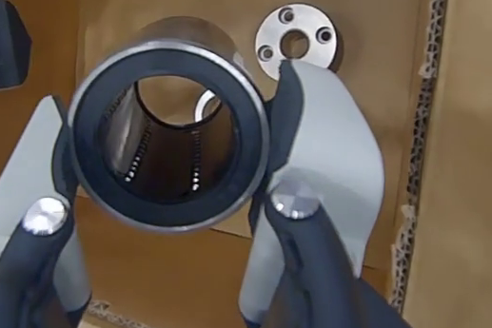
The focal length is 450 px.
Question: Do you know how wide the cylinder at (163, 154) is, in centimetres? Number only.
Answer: 4.8

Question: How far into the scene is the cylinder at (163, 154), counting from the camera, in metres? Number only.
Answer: 0.139

